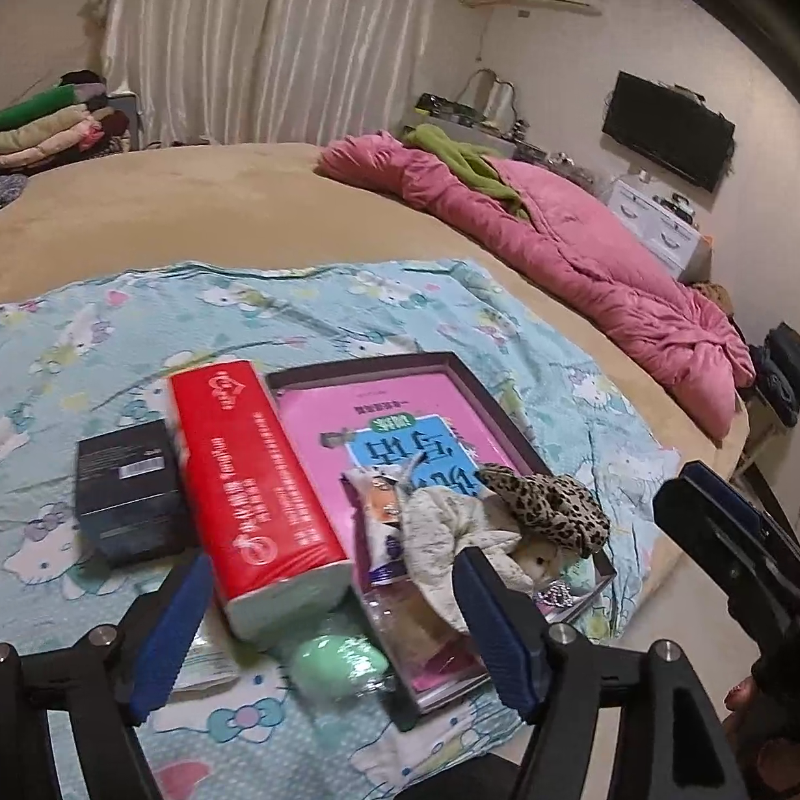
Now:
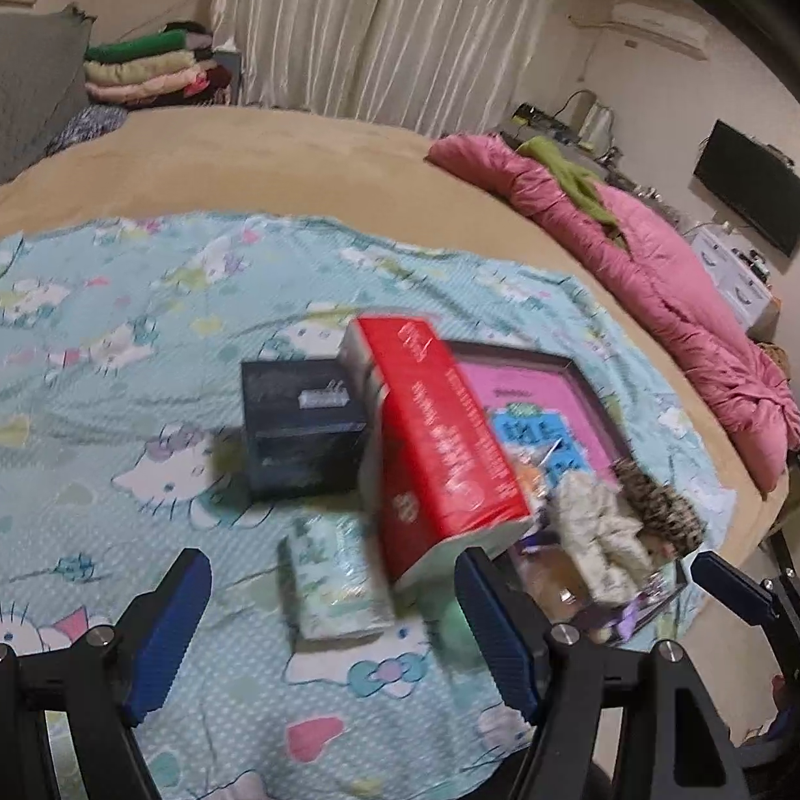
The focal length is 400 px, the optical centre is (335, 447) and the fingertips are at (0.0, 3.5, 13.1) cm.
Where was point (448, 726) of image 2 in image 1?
[317, 768]
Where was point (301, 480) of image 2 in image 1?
[142, 546]
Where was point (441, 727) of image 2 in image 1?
[310, 768]
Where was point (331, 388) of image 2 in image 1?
[148, 455]
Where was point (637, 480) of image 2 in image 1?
[506, 485]
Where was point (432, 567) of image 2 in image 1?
[260, 617]
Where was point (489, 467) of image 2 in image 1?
[291, 513]
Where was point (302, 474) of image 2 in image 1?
[140, 540]
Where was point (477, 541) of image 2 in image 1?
[283, 593]
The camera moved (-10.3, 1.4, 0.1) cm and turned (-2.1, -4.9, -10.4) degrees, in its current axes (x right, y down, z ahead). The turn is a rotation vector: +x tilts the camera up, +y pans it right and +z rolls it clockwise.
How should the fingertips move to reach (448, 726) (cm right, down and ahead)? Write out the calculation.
Same point in image 1: (317, 768)
Lens distortion: too large to triangulate
Estimated depth ≈ 20.5 cm
Right of the camera ≈ 7.3 cm
Down from the camera ≈ 18.0 cm
From the fingertips = (right, down, depth) − fingertips = (7.3, 18.0, 20.5) − (0.0, 3.5, 13.1) = (7.3, 14.5, 7.4) cm
If I closed now, would that point be between the fingertips? no
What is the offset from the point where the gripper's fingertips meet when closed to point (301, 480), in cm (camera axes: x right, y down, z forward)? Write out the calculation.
Same point in image 1: (142, 546)
Lens distortion: too large to triangulate
Estimated depth ≈ 27.7 cm
Right of the camera = (x − centre x) × depth ÷ focal length = (301 − 335) × 27.7 ÷ 400 = -2.4 cm
Down from the camera = (y − centre y) × depth ÷ focal length = (480 − 447) × 27.7 ÷ 400 = 2.3 cm
From the fingertips = (right, down, depth) − fingertips = (-2.4, 2.3, 27.7) − (0.0, 3.5, 13.1) = (-2.4, -1.2, 14.6) cm
If I closed now, would that point be between the fingertips? no
